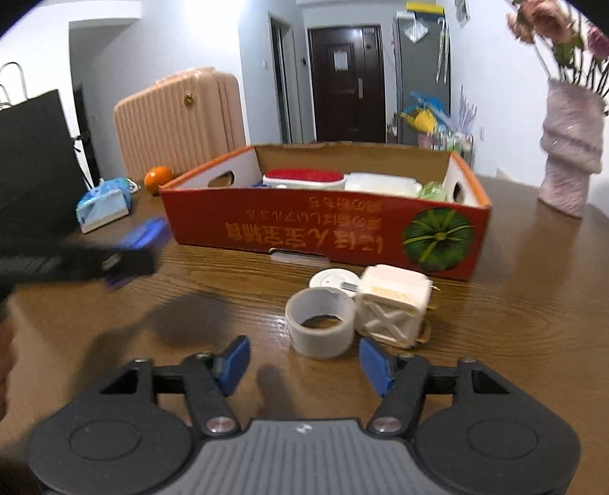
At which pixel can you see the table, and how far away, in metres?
(514, 305), 0.191 metres

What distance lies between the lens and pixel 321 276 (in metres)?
0.229

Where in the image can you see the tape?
(320, 327)

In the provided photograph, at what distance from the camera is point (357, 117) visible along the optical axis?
13.495ft

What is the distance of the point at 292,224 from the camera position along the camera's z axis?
24.7cm

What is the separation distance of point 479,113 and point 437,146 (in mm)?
446

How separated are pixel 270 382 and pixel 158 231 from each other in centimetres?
12.8

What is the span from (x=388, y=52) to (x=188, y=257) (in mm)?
4772

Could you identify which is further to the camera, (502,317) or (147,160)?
(147,160)

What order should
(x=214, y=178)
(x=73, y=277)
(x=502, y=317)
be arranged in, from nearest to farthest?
(x=73, y=277) → (x=502, y=317) → (x=214, y=178)

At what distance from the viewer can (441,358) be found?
163mm

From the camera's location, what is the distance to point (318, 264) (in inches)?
10.20

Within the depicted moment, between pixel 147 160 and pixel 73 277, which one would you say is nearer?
pixel 73 277

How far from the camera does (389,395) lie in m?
0.074

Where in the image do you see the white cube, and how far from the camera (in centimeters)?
(391,307), 16.1 centimeters

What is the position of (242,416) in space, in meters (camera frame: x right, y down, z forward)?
(-0.036, 0.081, 0.144)

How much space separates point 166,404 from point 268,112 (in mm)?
3384

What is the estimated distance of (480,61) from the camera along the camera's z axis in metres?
1.142

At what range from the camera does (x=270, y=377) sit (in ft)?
0.544

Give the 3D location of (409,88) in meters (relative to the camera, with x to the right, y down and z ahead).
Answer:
(1.044, -1.856, 2.259)
